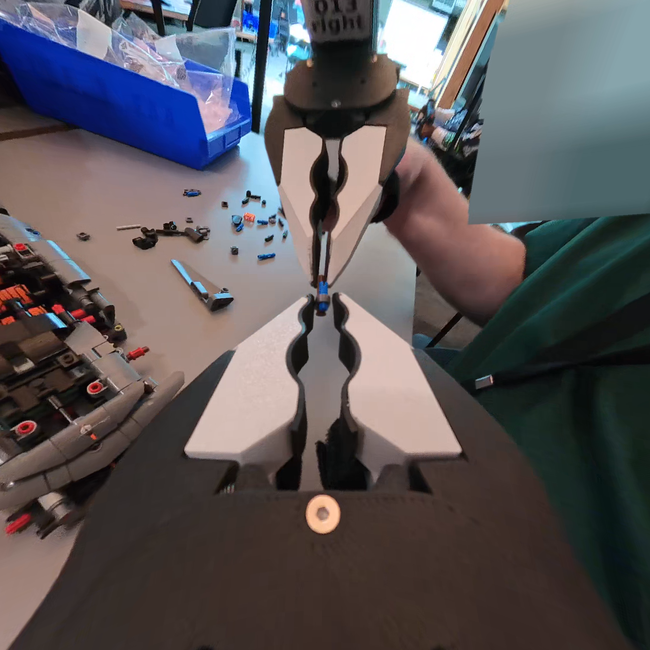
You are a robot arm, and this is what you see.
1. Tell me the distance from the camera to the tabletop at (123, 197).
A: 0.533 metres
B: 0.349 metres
B: 0.349 metres
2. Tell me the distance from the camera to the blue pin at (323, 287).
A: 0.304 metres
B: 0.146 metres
B: 0.146 metres
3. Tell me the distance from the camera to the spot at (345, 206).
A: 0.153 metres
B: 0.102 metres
A: 0.153 metres
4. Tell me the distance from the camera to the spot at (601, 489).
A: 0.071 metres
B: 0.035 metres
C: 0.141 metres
C: 0.141 metres
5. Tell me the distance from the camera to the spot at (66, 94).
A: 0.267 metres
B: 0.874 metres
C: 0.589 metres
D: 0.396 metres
D: 0.396 metres
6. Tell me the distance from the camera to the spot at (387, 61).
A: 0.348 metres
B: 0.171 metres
B: 0.171 metres
